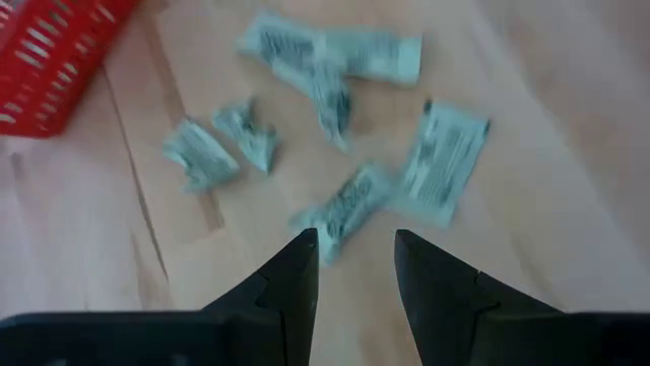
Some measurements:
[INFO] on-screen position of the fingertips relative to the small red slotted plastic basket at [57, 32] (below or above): below
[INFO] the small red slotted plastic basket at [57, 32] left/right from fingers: left: 166 mm
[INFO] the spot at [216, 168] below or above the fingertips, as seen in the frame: above
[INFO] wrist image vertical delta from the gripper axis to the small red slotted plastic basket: up: 75 mm
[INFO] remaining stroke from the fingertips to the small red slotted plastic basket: 109 mm
